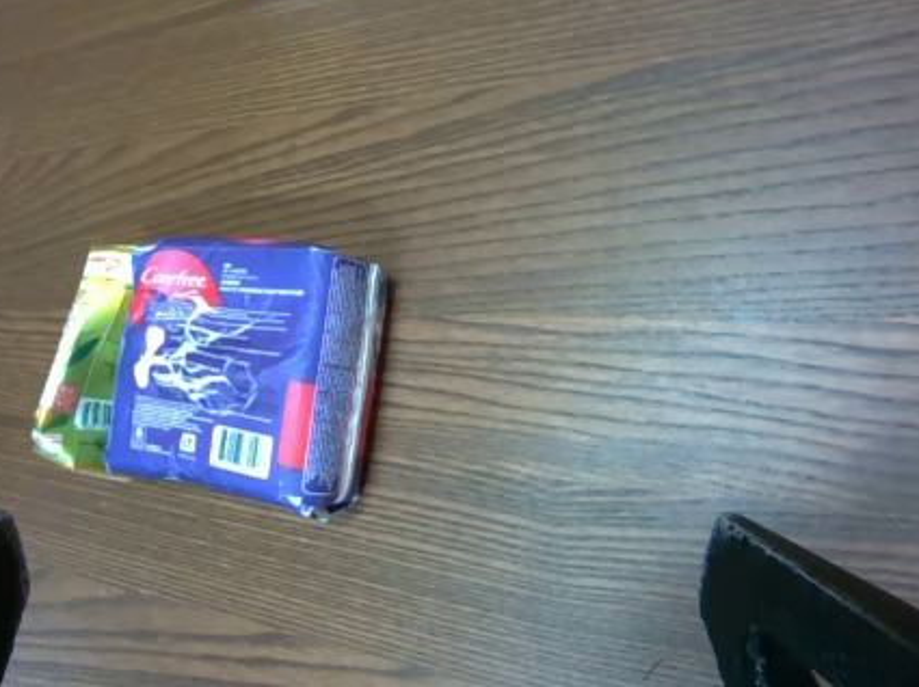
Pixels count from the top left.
1. Would light from a torch held at the pale green packet at [78, 387] have to travel left or right across the picture to reach the purple packet at [258, 316]?
right
2. Suppose the purple packet at [258, 316] gets packed so it sits right over the pale green packet at [78, 387]. In the photo, does the purple packet at [258, 316] move left or right?
left
